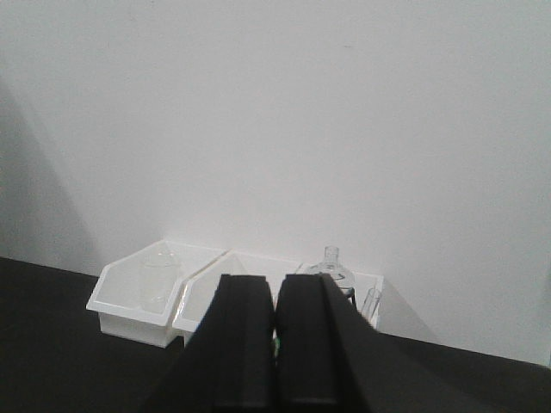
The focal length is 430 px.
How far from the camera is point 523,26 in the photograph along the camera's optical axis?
67.5 centimetres

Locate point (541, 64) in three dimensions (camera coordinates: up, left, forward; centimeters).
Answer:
(20.3, -42.3, 67.8)

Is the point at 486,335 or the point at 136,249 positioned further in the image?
the point at 136,249

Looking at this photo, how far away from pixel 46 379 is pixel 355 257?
1.778 feet

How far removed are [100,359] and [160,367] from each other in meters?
0.099

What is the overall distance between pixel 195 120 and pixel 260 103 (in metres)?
0.143

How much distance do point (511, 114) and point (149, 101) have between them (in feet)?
2.239

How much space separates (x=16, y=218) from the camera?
3.463ft

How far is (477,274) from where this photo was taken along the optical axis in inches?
29.60

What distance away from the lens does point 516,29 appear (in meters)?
0.679

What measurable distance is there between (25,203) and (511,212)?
3.443 feet

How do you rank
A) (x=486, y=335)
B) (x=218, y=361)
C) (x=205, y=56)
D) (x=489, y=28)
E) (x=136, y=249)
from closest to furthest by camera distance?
(x=218, y=361)
(x=489, y=28)
(x=486, y=335)
(x=205, y=56)
(x=136, y=249)

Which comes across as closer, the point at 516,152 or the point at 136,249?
the point at 516,152

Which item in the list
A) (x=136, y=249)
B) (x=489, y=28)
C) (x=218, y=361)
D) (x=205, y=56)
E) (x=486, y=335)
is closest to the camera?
(x=218, y=361)

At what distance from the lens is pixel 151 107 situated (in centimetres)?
90.0

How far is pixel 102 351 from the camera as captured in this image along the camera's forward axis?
2.290 ft

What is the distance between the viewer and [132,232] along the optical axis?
3.153ft

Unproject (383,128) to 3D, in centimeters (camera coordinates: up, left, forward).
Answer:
(11.6, -19.7, 76.5)

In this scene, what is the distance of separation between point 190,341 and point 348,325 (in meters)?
0.034

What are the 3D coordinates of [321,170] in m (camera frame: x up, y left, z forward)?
(0.042, -0.091, 0.809)

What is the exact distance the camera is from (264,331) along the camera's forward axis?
0.306ft

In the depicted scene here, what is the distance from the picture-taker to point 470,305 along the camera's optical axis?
0.763 meters

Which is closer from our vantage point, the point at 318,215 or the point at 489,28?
the point at 489,28
